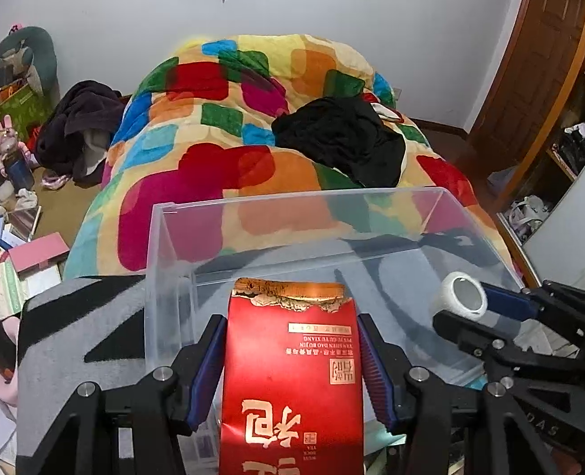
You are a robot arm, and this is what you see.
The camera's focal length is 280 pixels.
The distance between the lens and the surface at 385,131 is 63.4 cm.
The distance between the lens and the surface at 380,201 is 22.5 cm.
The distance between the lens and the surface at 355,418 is 8.2 cm.
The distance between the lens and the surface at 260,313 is 10.7 cm.
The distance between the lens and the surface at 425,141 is 71.2 cm.
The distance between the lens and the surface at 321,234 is 23.2 cm.
